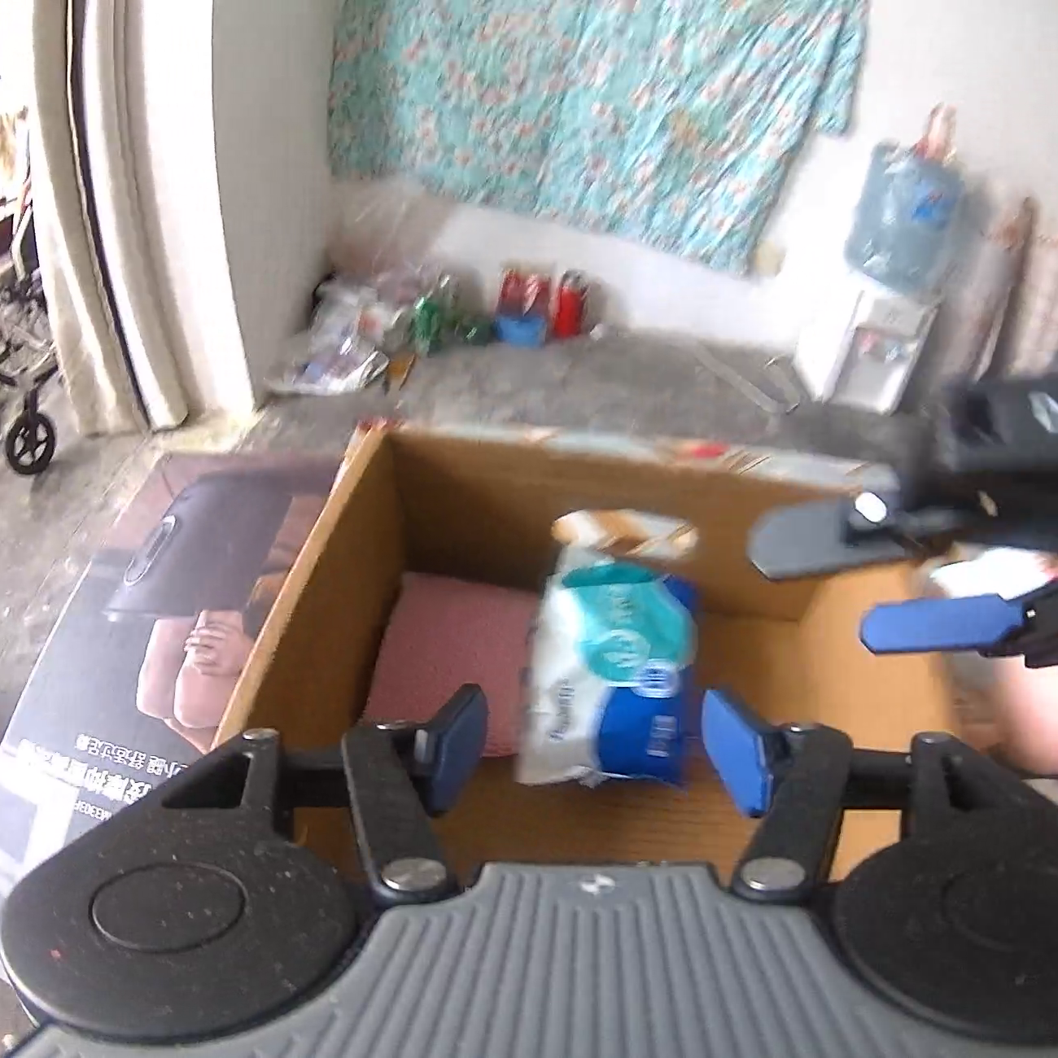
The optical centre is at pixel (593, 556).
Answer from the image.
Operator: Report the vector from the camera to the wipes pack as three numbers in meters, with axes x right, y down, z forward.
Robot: (0.009, 0.039, 0.319)
